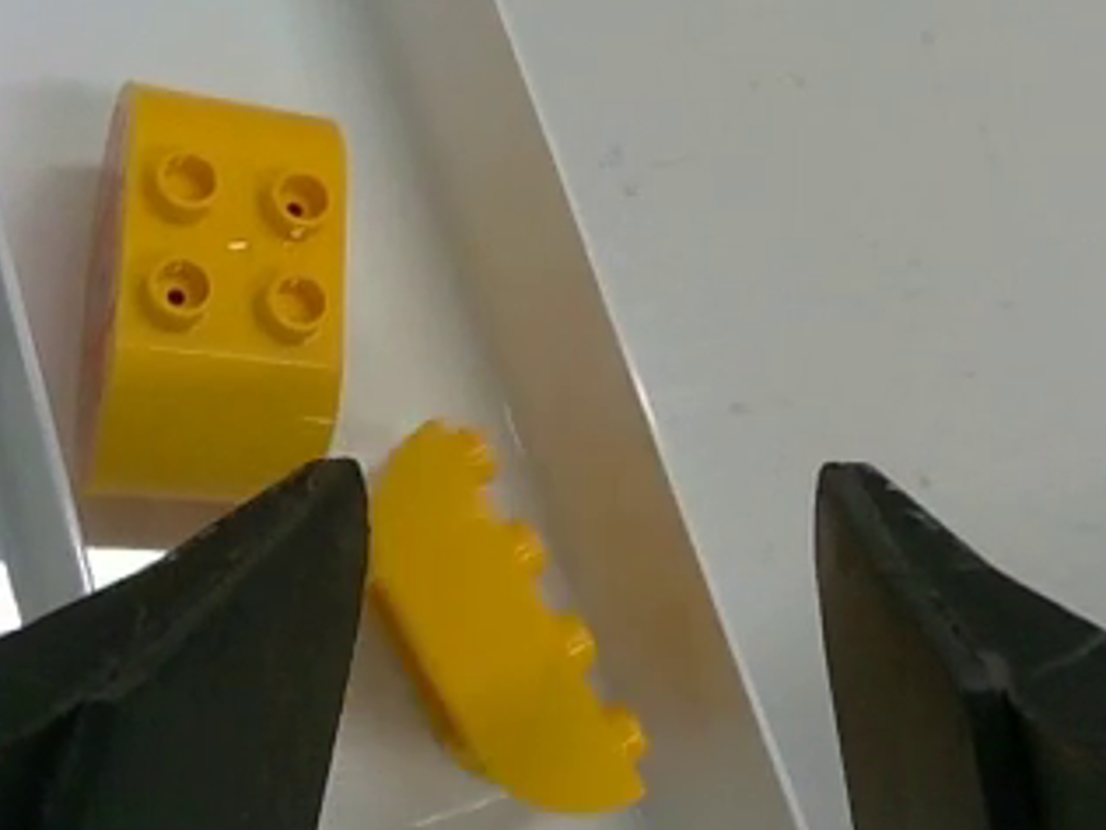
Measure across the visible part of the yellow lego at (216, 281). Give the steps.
Physical size ≈ 5.8 cm
Edges: (206, 498), (226, 102)
Size in pixels = sqrt((226 - 206)^2 + (498 - 102)^2) = 397 px
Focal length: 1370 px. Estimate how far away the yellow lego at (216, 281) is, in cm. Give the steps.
Depth = focal length * physical size / size in pixels = 1370 * 5.8 / 397 = 20.0 cm
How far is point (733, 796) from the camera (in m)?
0.21
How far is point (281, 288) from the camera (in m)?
0.19
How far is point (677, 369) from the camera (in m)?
0.27
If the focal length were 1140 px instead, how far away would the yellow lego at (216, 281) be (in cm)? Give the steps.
Depth = focal length * physical size / size in pixels = 1140 * 5.8 / 397 = 16.7 cm
